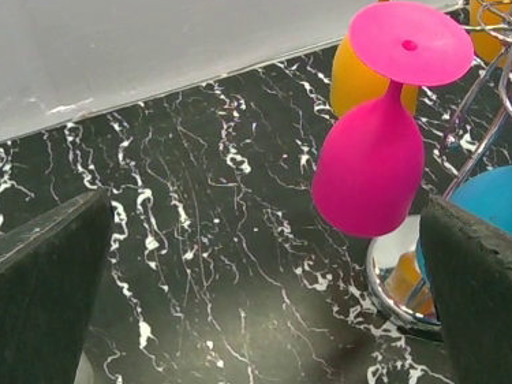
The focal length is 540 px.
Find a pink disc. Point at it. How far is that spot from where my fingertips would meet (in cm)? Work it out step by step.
Where the fingertips would meet: at (263, 204), depth ~ 14.9 cm
Pink disc: at (406, 40), depth ~ 32.4 cm
Ahead = object depth - fingertip depth = 32.4 - 14.9 = 17.5 cm
Right of the fingertips ~ 8.4 cm
Down from the fingertips ~ -7.7 cm
Distance = sqrt(ahead**2 + right**2 + down**2) = sqrt(17.5**2 + 8.4**2 + (-7.7)**2) = 20.9 cm
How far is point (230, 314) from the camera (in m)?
0.551
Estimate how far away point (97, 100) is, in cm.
79.3
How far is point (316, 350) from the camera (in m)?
0.524
